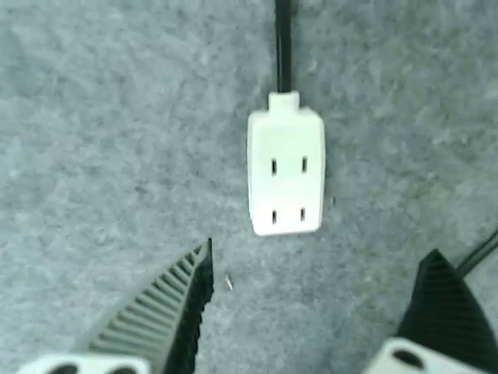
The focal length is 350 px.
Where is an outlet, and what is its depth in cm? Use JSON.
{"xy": [285, 135], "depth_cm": 13.2}
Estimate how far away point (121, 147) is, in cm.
15.1
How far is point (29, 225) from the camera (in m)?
0.164
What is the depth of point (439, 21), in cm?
13.9
